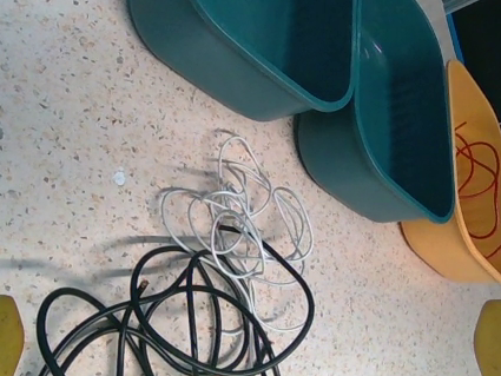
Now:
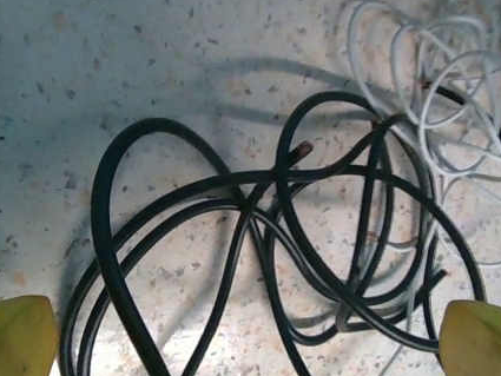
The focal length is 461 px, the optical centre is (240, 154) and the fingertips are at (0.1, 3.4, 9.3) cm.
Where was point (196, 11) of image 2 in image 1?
[71, 224]
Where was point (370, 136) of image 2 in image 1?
[189, 266]
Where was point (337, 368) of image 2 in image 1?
out of view
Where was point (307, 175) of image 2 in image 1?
[153, 298]
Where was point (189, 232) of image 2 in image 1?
[90, 354]
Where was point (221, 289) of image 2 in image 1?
out of view
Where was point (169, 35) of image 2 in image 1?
[58, 241]
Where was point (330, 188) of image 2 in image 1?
[175, 304]
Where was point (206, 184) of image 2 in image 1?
[95, 319]
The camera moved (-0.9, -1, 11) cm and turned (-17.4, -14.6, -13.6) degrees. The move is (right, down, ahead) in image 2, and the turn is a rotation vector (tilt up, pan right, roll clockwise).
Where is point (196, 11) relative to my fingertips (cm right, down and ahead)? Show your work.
Match in image 1: (71, 224)
Lens distortion: small
With the camera's turn undone = (71, 224) rotated by (17.4, 14.6, 13.6) degrees = (199, 57)
Parallax in y = 57 − 11 = 46 px
Pixels from centre = 57 − 154 = -97 px
Depth = (focal length × move down − pixels from centre × move ahead) / parallax = (461 × (-1) − (-97) × 11) / 46 = (-461 − (-1067)) / 46 = 606 / 46 = 13.2 cm
Right of the camera = (x − centre x) × depth / focal length = (196 − 240) × 13.2 / 461 = -1.3 cm
Down from the camera = (y − centre y) × depth / focal length = (11 − 154) × 13.2 / 461 = -4.1 cm
From the fingertips = (right, down, depth) − fingertips = (-1.3, -4.1, 13.2) − (0.1, 3.4, 9.3) = (-1.4, -7.5, 3.9) cm
Between the fingers? no
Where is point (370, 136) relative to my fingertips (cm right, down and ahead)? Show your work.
Match in image 1: (189, 266)
Lens distortion: small
With the camera's turn undone = (189, 266) rotated by (17.4, 14.6, 13.6) degrees = (299, 124)
Parallax in x = 299 − 370 = -71 px
Pixels from centre = 299 − 240 = 59 px
Depth = (focal length × move right − pixels from centre × move ahead) / parallax = (461 × (-0.9) − 59 × 11) / (-71) = (-414.9 − 649) / (-71) = -1063.9 / (-71) = 15.0 cm
Right of the camera = (x − centre x) × depth / focal length = (370 − 240) × 15.0 / 461 = 4.2 cm
Down from the camera = (y − centre y) × depth / focal length = (136 − 154) × 15.0 / 461 = -0.6 cm
From the fingertips = (right, down, depth) − fingertips = (4.2, -0.6, 15.0) − (0.1, 3.4, 9.3) = (4.1, -4.0, 5.7) cm
Between the fingers? no
